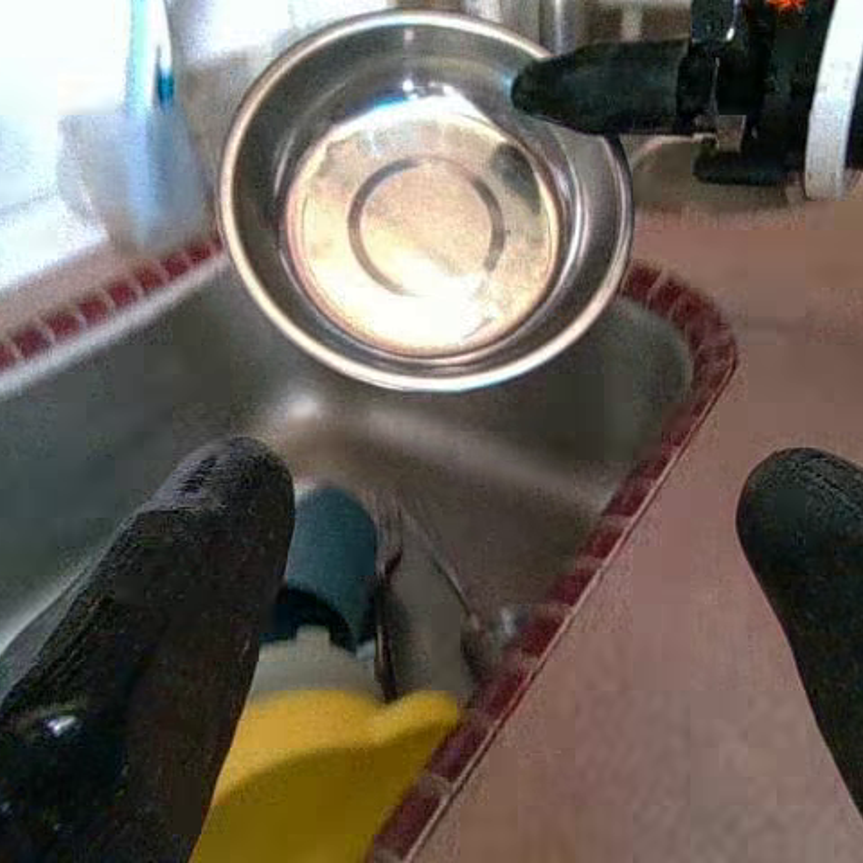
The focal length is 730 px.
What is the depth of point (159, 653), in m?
0.063
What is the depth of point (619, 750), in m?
0.174
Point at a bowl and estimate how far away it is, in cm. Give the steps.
Location: (430, 234)
Opposite edges: (297, 45), (544, 359)
Apparent span = sqrt((544 - 297)^2 + (359 - 45)^2) = 400 px
Real span ≈ 14.0 cm
Distance = focal length * real span / apparent span = 730 * 14.0 / 400 = 25.6 cm
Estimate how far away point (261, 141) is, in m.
0.260
